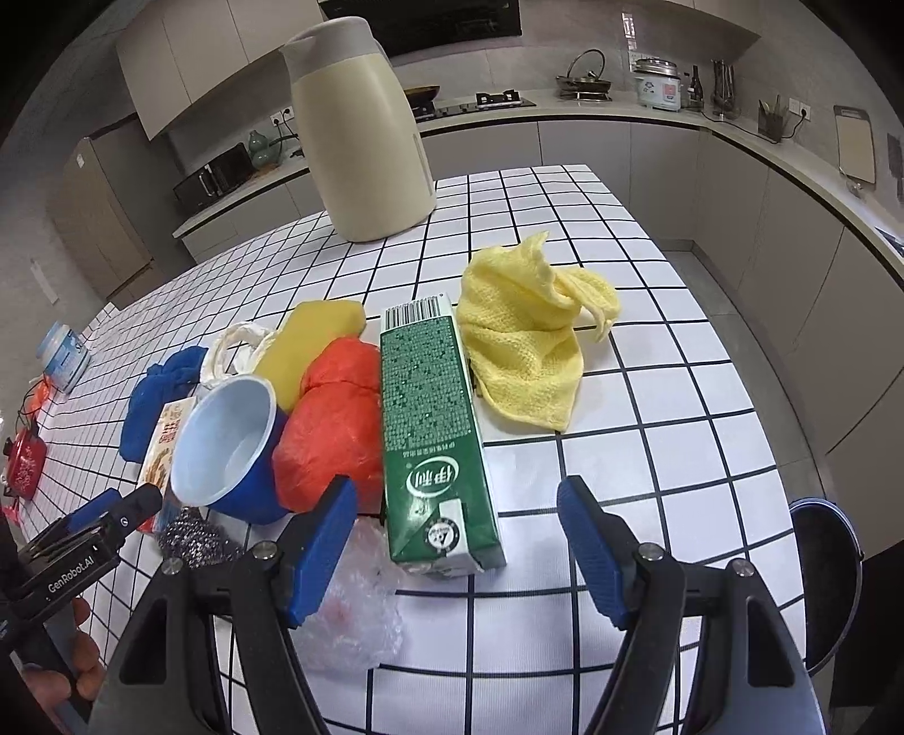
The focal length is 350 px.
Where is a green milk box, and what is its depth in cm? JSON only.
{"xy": [433, 430], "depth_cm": 12.8}
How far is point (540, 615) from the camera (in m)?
0.12
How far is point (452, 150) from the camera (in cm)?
124.5
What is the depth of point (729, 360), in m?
0.17
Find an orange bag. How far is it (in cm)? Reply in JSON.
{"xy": [334, 436], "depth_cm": 14.1}
